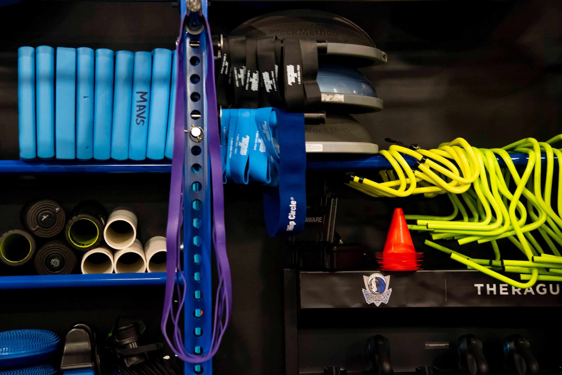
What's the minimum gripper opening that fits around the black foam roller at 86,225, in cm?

Just about 12.0 cm.

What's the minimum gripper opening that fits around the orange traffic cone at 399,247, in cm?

Just about 15.6 cm.

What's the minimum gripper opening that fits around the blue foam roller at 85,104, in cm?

Just about 5.3 cm.

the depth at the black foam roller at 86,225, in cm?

Maybe 203.2 cm.

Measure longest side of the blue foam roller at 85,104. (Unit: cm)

35.2 cm, roughly.

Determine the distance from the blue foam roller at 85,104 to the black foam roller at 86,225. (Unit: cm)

Best guess: 44.3 cm.

